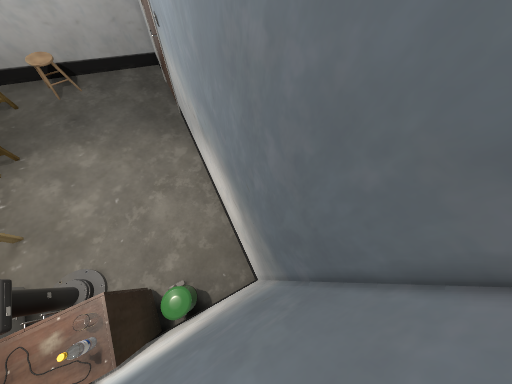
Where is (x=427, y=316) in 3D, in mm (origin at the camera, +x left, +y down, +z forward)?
(-211, 153, 224)

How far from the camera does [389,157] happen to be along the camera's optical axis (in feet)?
0.881

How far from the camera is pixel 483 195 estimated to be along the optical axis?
195mm

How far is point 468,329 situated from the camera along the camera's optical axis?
18.0 centimetres

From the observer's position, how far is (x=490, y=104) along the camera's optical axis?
0.557 ft

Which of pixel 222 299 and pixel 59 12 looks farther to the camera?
pixel 59 12

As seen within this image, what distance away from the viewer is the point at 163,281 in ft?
6.269

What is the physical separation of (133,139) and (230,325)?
111.25 inches

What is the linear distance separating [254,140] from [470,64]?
56.0cm

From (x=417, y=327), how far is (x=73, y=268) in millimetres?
2690

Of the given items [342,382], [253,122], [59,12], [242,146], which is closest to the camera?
[342,382]

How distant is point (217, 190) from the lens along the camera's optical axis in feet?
7.294

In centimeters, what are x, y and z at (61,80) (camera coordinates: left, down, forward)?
(307.1, -176.1, 287.4)

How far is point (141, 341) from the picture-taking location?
1348 millimetres

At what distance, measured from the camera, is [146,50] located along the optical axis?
309.6 centimetres

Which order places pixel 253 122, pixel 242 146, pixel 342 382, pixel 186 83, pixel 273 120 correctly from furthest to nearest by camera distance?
pixel 186 83 > pixel 242 146 > pixel 253 122 > pixel 273 120 > pixel 342 382

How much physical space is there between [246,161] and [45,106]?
11.958 ft

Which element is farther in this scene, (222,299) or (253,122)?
(222,299)

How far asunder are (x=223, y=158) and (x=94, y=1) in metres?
3.194

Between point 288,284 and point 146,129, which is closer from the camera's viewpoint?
point 288,284

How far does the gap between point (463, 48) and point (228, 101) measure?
736mm

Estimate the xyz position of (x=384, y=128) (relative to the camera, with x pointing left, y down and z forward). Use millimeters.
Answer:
(-184, -91, 260)

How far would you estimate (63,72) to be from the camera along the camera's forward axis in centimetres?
258.8
